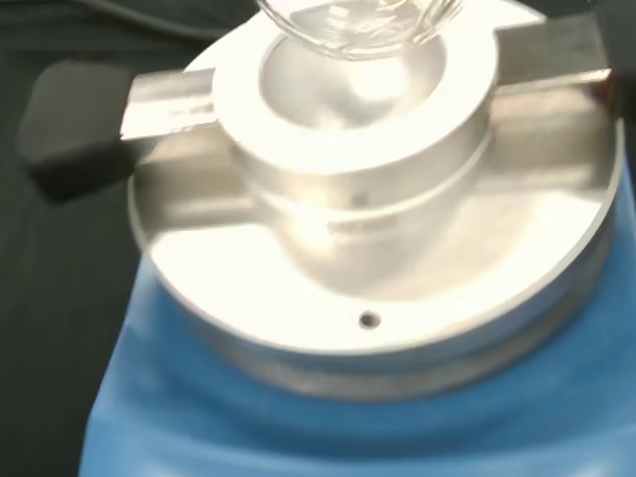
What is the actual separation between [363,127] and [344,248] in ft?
0.11

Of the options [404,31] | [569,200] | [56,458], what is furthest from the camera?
[56,458]

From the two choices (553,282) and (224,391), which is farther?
(224,391)

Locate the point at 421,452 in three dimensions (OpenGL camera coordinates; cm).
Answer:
(2.6, -5.5, -22.5)

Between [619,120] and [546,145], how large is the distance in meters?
0.02

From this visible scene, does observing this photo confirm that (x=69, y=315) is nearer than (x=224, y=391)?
No

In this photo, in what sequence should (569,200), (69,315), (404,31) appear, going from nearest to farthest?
(404,31)
(569,200)
(69,315)

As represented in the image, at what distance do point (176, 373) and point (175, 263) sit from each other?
3.6 centimetres

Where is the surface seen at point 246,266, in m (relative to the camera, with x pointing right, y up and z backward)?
(-0.019, -0.008, -0.233)

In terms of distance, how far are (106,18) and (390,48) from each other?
303mm

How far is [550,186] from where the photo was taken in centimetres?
23.2

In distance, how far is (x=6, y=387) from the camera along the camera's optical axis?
1.082ft

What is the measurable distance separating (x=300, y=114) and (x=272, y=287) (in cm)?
4.7

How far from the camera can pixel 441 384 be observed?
0.761ft

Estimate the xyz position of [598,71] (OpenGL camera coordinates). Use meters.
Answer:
(0.072, 0.043, -0.224)

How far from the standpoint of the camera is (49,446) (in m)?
0.31

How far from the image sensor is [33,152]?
0.23 meters

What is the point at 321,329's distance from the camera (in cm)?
21.7

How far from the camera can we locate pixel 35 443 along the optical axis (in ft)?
1.03

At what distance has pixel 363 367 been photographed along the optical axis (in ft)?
0.73

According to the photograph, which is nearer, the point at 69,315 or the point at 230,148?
the point at 230,148

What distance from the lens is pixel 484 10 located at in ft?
0.88

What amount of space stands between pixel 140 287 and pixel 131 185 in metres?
0.04
